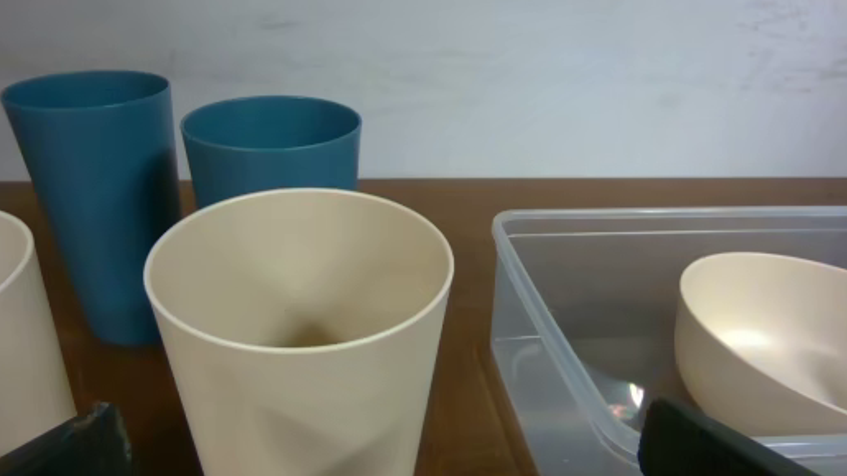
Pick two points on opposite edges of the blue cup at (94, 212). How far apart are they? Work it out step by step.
True span ≈ 17.8 cm
Opposite edges: (83, 73), (106, 341)
Span in the image = √((106 - 83)² + (341 - 73)²) = 269 px
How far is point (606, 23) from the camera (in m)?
0.59
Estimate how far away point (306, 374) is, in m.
0.14
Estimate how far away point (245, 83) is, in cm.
58.1
